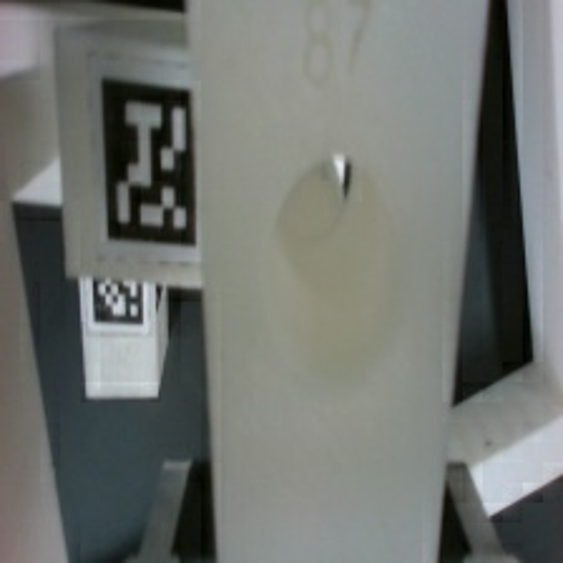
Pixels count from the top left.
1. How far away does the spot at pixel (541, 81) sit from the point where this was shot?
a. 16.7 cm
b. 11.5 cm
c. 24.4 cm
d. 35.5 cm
a
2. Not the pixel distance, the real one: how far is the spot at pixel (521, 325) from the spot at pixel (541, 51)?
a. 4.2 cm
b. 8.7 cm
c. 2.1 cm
b
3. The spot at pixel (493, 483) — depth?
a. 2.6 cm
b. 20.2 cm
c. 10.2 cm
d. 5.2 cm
b
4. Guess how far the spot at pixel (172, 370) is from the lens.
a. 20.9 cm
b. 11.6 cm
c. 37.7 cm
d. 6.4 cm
a
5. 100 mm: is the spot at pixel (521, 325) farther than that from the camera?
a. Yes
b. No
a
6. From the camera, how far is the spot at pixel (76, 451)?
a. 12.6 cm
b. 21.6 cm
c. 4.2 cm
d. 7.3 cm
b
